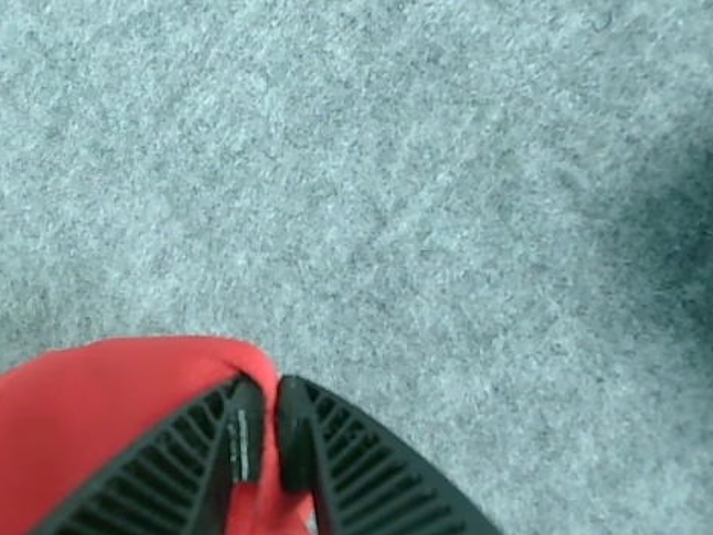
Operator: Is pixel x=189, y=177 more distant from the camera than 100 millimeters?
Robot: Yep
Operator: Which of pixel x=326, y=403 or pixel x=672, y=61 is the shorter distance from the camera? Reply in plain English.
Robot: Comparing how far pixel x=326, y=403 and pixel x=672, y=61 are from the camera, the nearer is pixel x=326, y=403.
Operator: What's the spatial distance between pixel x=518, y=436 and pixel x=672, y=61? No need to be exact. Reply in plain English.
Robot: The actual distance between pixel x=518, y=436 and pixel x=672, y=61 is close to 102 millimeters.
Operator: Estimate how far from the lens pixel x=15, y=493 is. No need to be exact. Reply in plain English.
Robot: Relative to the camera, pixel x=15, y=493 sits at a depth of 135 millimeters.
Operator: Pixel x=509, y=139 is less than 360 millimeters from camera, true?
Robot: Yep
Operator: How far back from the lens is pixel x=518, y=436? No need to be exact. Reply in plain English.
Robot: Pixel x=518, y=436 sits 164 millimeters from the camera.
